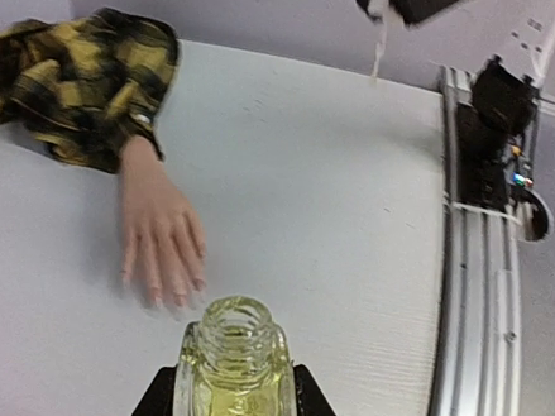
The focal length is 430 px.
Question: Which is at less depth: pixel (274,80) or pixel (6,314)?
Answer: Pixel (6,314)

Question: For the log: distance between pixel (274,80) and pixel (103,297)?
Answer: 42.7 centimetres

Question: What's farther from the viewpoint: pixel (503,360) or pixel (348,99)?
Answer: Pixel (348,99)

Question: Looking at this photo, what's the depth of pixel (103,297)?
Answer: 42.5 centimetres

